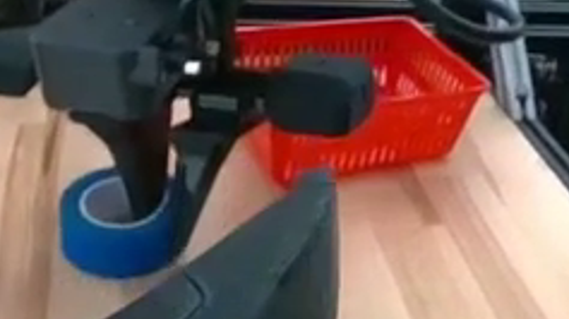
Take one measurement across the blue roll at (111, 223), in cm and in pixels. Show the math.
Physical size ~ 5.4 cm
Edge pixels: (61, 217), (173, 231)
Size in pixels = sqrt((173 - 61)**2 + (231 - 217)**2) = 113 px
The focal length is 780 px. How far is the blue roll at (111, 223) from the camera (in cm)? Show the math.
Depth = focal length * physical size / size in pixels = 780 * 5.4 / 113 = 37.3 cm
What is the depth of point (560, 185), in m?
0.509
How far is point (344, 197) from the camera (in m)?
0.458
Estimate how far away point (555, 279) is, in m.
0.423
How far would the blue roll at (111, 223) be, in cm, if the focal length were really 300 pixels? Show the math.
Depth = focal length * physical size / size in pixels = 300 * 5.4 / 113 = 14.3 cm
